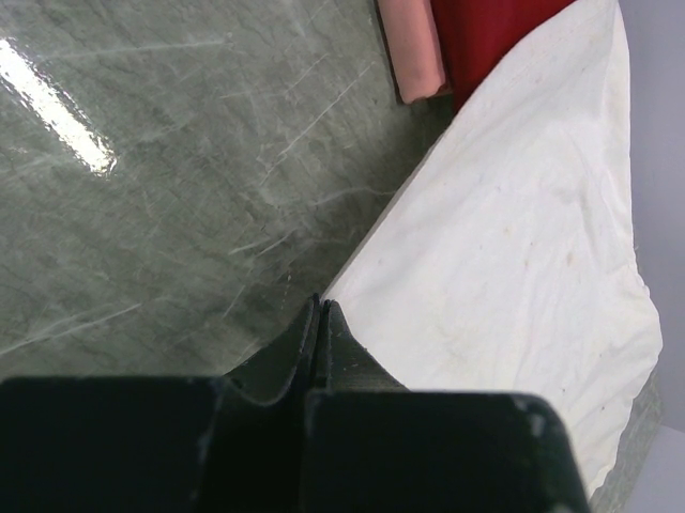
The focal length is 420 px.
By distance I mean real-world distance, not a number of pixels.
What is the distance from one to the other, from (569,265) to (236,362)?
380mm

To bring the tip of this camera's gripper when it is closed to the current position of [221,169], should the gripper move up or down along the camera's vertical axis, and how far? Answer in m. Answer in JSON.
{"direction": "up", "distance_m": 0.062}

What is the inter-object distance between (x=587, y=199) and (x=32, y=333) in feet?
1.579

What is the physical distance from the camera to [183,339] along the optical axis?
0.208 meters

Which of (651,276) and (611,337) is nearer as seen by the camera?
(611,337)

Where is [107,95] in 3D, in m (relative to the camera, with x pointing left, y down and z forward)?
(0.097, -0.068, 0.173)

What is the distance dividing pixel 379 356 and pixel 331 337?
0.186 meters

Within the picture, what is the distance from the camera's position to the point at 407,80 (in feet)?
0.833

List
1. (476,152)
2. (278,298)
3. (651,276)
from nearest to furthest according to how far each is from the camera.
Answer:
(278,298) → (476,152) → (651,276)

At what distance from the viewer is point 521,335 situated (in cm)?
41.0

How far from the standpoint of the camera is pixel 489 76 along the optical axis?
243 mm

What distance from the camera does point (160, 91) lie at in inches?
7.28

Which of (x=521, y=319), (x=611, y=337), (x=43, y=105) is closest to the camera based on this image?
(x=43, y=105)

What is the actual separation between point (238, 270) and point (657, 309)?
0.710 m

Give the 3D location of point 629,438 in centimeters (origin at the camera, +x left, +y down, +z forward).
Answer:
(-49.9, 31.0, 71.5)

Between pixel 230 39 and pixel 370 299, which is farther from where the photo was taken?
pixel 370 299

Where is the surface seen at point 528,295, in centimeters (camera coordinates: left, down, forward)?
(-18.3, 3.5, 40.7)

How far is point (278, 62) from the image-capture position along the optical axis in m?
0.217

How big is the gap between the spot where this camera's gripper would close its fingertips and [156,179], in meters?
0.103

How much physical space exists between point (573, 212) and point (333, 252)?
306 mm

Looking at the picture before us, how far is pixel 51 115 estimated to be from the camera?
163 mm

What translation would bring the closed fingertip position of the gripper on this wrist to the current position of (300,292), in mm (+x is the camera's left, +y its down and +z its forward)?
(18, 2, 98)

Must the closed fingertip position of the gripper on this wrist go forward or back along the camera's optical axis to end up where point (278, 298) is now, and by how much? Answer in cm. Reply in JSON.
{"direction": "forward", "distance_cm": 8.9}

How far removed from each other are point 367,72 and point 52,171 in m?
0.176

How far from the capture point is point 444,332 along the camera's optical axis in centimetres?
33.0

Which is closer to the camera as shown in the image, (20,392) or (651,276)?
(20,392)

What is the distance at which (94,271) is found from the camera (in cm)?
18.0
